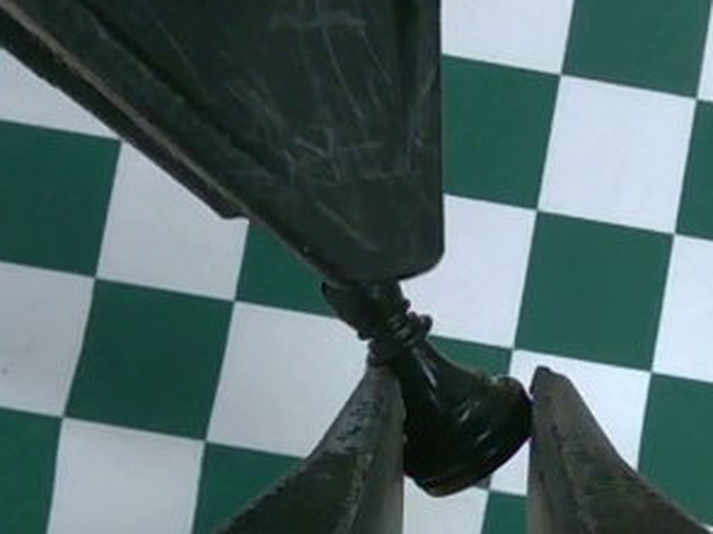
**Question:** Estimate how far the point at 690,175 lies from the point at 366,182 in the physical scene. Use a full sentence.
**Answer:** In the real scene, the point at 366,182 and the point at 690,175 are separated by 19.0 cm, point to point.

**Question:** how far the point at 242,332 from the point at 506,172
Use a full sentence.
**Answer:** A string stretched from the point at 242,332 to the point at 506,172 would measure 8.1 cm.

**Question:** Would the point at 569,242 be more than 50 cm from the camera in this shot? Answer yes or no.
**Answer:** No

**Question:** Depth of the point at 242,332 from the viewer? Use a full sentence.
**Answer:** Along the camera's viewing axis, the point at 242,332 is 27.9 cm out.

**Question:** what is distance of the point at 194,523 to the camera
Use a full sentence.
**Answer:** The photo places the point at 194,523 at a depth of 27.7 cm.

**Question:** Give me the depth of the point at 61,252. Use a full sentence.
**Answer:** The distance between the lens and the point at 61,252 is 28.4 cm.

